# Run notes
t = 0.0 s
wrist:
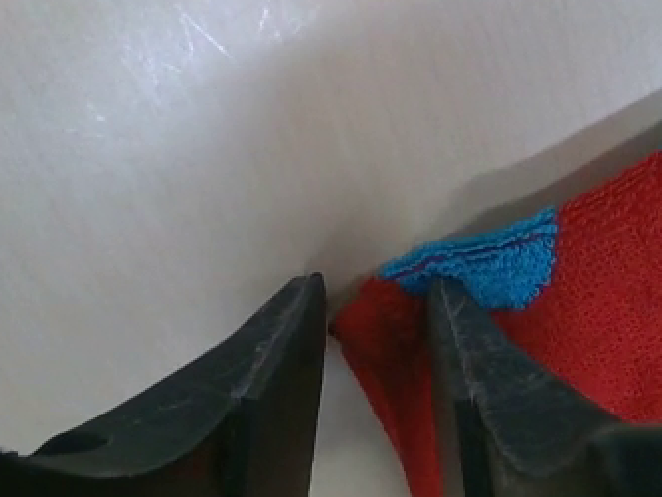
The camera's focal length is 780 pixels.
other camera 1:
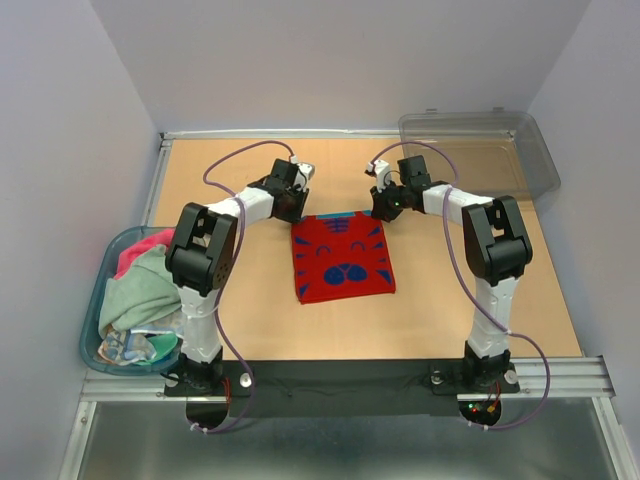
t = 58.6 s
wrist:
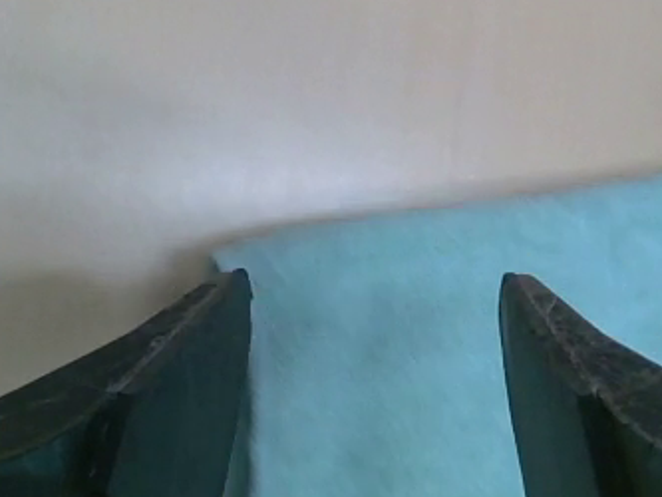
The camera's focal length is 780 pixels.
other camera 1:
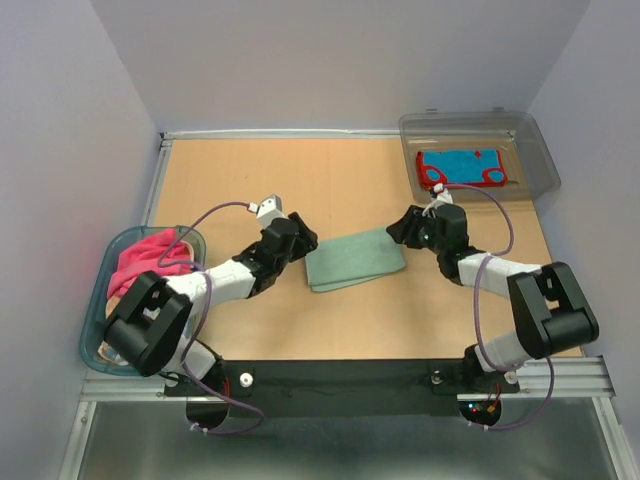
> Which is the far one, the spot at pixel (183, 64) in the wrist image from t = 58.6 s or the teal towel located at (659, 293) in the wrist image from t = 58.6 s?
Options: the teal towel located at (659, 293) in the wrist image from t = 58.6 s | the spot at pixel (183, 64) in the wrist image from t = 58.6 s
the teal towel located at (659, 293) in the wrist image from t = 58.6 s
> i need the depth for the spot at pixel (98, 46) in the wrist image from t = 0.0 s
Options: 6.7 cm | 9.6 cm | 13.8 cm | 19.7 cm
13.8 cm
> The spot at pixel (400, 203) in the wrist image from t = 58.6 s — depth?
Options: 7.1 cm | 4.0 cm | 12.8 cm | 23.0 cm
23.0 cm
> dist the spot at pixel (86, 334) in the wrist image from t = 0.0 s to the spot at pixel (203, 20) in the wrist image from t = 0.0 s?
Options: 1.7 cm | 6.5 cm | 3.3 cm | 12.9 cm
6.5 cm
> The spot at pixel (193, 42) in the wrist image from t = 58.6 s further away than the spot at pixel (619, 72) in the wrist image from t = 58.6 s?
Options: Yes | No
No
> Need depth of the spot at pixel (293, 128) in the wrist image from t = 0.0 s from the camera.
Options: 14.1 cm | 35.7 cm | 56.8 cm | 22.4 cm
14.1 cm
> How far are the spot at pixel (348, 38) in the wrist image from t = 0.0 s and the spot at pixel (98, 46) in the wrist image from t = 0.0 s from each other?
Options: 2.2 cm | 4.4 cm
4.4 cm
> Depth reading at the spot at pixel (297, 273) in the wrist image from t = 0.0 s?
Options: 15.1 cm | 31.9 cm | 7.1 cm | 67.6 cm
15.1 cm
